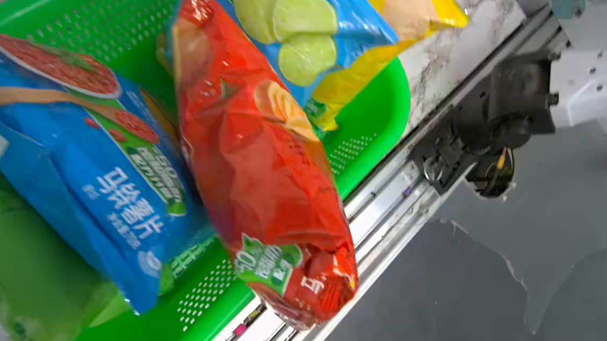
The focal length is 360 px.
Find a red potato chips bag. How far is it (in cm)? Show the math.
Pixel: (251, 146)
Endpoints: (193, 175), (311, 128)
Span in the image = sqrt((311 - 193)^2 + (175 - 128)^2) = 127 px
Real span: about 7.1 cm
Distance = focal length * real span / span in the image = 360 * 7.1 / 127 = 20.1 cm
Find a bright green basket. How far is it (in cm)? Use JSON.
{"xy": [101, 9], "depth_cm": 29.7}
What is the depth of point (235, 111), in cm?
19.5
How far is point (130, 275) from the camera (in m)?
0.167
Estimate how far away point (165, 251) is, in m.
0.185
